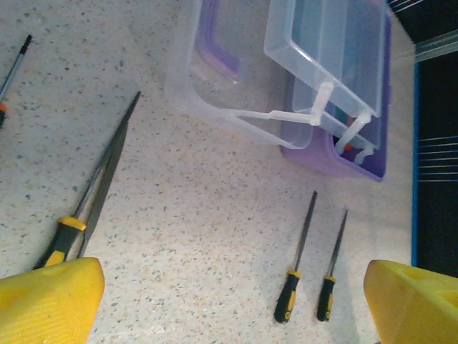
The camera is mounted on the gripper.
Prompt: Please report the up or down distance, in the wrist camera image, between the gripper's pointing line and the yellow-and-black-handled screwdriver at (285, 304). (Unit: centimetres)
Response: 21.1 cm down in the wrist view.

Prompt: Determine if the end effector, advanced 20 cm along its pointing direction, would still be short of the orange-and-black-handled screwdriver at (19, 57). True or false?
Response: false

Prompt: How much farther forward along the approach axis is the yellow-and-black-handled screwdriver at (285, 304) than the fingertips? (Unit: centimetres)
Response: Estimated 15.1 cm.

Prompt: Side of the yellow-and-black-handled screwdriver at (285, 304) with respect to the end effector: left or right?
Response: Pretty sure it's right.

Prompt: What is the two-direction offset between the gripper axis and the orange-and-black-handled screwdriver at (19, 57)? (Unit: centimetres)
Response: It's 13.8 cm left and 5.7 cm up in the gripper's frame.

